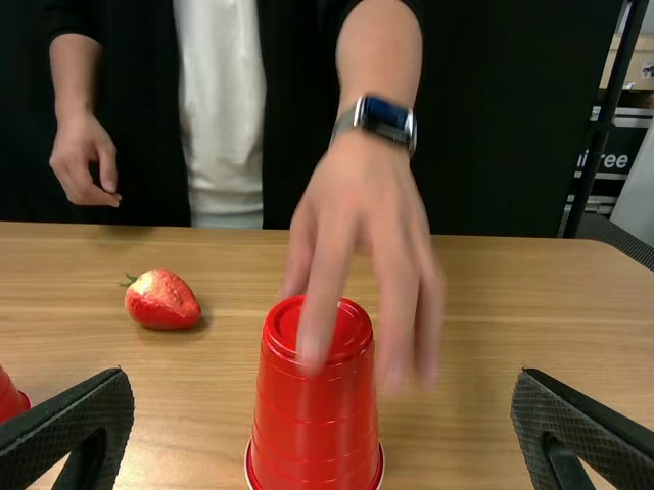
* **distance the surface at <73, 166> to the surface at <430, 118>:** 53.4 cm
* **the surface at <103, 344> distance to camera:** 37.6 cm
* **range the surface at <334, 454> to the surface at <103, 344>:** 27.0 cm
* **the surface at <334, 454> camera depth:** 21.4 cm
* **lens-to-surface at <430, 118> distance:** 65.9 cm
